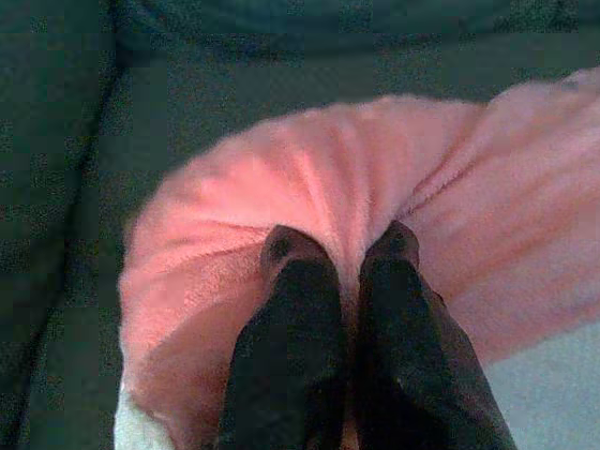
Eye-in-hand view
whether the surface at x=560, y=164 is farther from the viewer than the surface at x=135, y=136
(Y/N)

N

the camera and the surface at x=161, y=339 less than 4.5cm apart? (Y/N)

N

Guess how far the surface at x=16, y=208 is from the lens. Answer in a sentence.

I'd estimate 21.6cm.

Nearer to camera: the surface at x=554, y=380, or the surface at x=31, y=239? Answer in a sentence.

It looks like the surface at x=554, y=380 is nearer.

